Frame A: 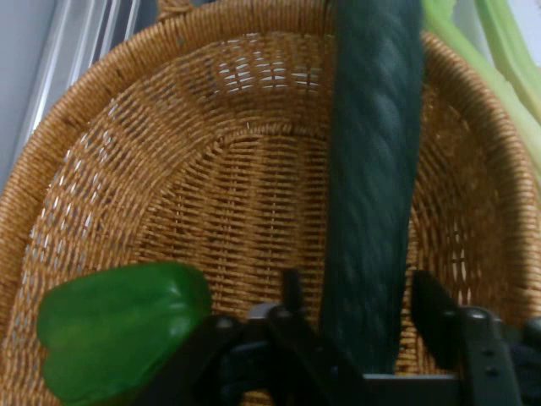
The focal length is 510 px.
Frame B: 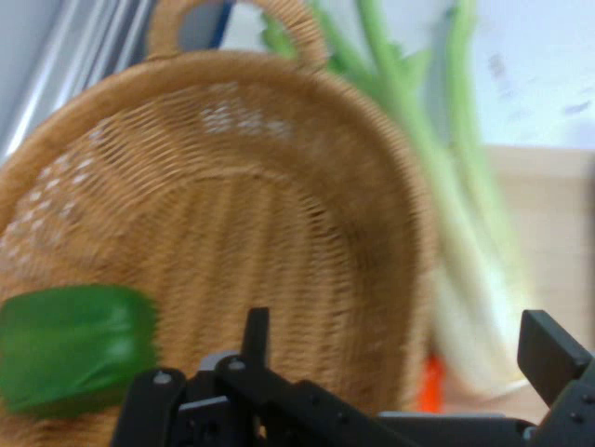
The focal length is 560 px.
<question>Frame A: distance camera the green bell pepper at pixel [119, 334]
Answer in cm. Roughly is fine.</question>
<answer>24 cm.</answer>
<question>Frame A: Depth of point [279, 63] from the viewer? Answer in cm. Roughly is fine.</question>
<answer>31 cm.</answer>
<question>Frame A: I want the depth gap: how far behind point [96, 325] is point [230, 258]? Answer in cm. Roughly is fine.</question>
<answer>6 cm.</answer>
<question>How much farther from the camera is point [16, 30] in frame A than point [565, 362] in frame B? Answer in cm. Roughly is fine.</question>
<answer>31 cm.</answer>
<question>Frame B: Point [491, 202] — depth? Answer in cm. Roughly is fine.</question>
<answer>33 cm.</answer>
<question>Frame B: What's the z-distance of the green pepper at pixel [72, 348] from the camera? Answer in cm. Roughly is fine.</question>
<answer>30 cm.</answer>
